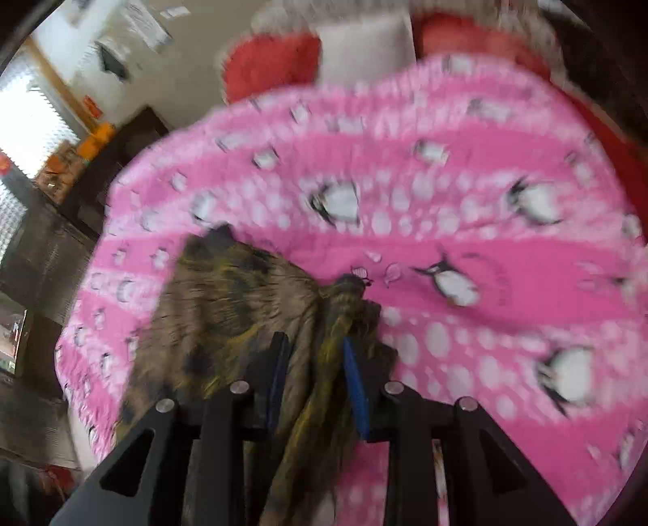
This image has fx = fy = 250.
Input: Does the gap between the lens and point [277, 350] exceed 6 centimetres? (yes/no)
Output: yes
Input: Calculate the distance from point [524, 282] to point [191, 255]. Answer in centimetres.
Output: 29.3
Input: Report the point-to-point distance between point [141, 321] and point [163, 267]. Answer in centimetres.
Output: 8.1
